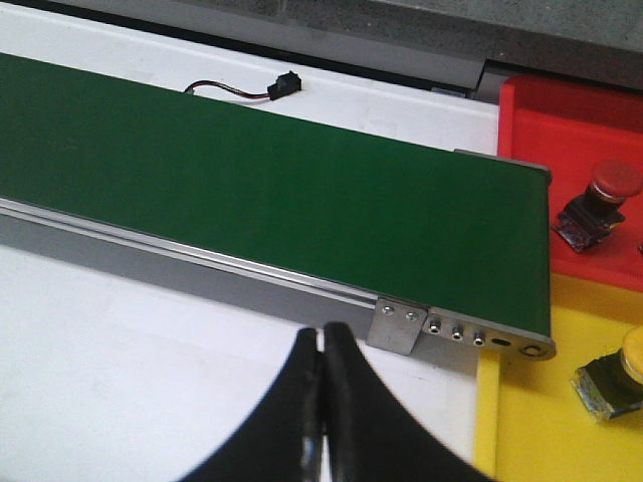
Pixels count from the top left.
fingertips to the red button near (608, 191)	34.3 centimeters
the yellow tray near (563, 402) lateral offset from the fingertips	right: 17.1 centimeters
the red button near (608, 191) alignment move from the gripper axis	right: 21.9 centimeters, down: 3.4 centimeters
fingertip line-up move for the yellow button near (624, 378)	right: 18.7 centimeters, down: 12.3 centimeters
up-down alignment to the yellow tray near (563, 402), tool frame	down: 16.6 centimeters
